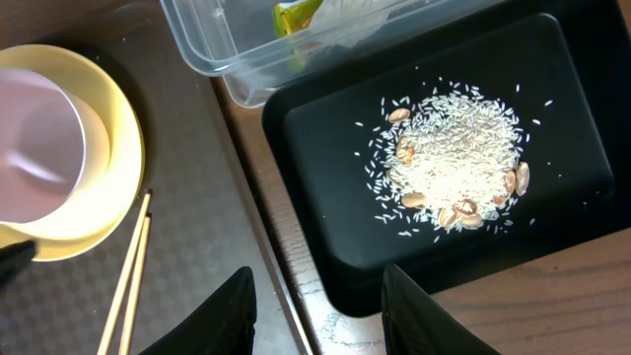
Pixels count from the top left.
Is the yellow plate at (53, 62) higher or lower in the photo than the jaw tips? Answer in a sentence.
In the photo, the yellow plate at (53, 62) appears higher than the jaw tips.

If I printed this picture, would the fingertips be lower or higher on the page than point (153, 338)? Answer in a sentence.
In the picture, the fingertips appear higher than point (153, 338).

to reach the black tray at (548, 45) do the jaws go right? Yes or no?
Yes

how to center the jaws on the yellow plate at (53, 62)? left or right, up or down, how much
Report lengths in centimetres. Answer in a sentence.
That's 22.7 centimeters left and 4.7 centimeters up.

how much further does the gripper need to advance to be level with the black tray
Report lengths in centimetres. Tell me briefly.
Roughly 21.9 centimeters.

